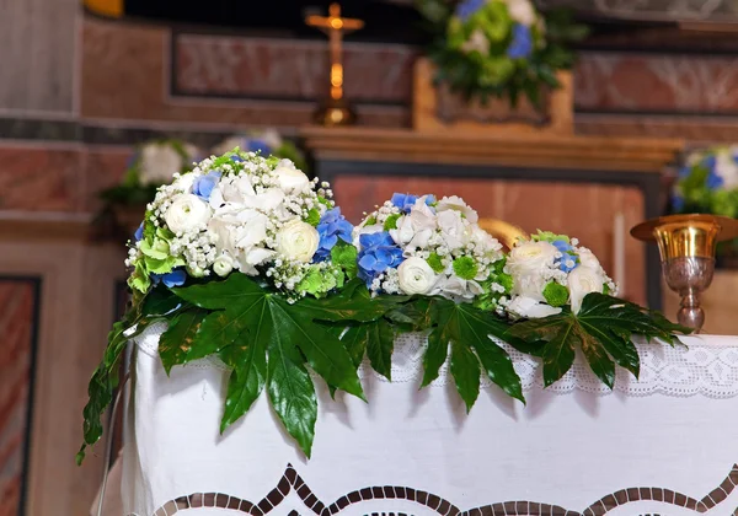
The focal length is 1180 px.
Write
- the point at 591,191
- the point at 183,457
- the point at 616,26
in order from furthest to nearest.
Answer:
the point at 616,26 > the point at 591,191 > the point at 183,457

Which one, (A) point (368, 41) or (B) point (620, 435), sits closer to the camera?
(B) point (620, 435)

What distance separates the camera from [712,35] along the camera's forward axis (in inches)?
201

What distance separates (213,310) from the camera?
175cm

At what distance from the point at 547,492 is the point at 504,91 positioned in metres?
2.87

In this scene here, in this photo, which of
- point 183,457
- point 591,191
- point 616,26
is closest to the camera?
point 183,457

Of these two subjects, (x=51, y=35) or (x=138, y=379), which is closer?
(x=138, y=379)

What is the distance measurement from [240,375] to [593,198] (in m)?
2.82

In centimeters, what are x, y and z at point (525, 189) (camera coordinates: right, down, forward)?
(57, -25, 430)

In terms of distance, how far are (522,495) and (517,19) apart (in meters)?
2.97

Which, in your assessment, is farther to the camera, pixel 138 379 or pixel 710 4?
pixel 710 4

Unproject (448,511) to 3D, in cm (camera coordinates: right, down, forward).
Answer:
(12, 39, 180)

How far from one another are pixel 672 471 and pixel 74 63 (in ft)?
12.1

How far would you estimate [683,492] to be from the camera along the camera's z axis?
1853mm

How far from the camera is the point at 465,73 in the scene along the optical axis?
14.6 ft

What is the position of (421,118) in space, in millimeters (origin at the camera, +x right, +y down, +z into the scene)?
(197, -526, 4453)

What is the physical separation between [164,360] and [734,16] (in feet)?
13.5

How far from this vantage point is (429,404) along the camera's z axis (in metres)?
1.81

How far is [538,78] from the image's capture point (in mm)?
4500

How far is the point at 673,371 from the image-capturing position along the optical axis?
6.14 ft

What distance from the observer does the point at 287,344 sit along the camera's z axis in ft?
5.69

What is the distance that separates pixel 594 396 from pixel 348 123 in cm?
280

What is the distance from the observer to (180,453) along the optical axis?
5.68 feet
